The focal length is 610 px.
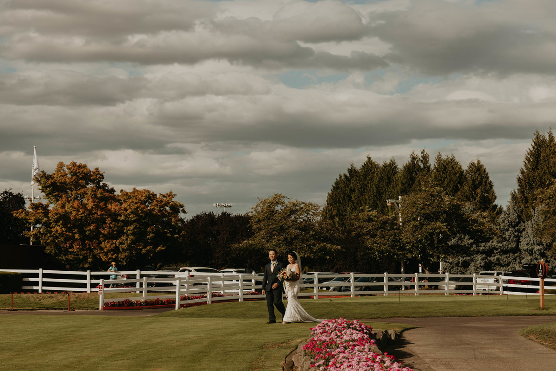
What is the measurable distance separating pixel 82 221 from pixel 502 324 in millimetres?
34096

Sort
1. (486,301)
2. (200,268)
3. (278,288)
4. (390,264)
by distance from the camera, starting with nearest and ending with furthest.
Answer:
1. (278,288)
2. (486,301)
3. (200,268)
4. (390,264)

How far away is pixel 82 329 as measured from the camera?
16.1 metres

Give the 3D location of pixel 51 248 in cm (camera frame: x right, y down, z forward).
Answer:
(-1595, 442, 4297)

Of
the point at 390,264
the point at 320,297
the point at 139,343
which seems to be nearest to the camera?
the point at 139,343

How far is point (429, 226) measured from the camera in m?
40.5

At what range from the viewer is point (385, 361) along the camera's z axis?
8.72 metres

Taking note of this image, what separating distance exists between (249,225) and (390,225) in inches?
612

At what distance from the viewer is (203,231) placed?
6681cm

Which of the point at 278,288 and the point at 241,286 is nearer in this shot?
the point at 278,288

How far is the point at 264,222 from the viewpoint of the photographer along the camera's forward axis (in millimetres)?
46375

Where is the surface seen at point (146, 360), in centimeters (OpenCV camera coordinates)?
(-231, 306, 1070)

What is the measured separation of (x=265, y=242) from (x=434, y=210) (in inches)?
497

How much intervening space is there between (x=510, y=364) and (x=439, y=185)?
5131 cm

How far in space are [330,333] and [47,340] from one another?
6932mm

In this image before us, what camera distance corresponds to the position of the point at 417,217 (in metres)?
41.8

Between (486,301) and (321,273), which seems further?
(321,273)

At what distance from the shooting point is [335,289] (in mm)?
37500

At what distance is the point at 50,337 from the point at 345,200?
58.8 meters

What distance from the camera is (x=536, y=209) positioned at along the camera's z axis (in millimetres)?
51594

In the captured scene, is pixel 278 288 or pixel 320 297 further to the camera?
pixel 320 297

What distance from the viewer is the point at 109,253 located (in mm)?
44031

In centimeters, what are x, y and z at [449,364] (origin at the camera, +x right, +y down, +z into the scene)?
(290, 304, 1034)
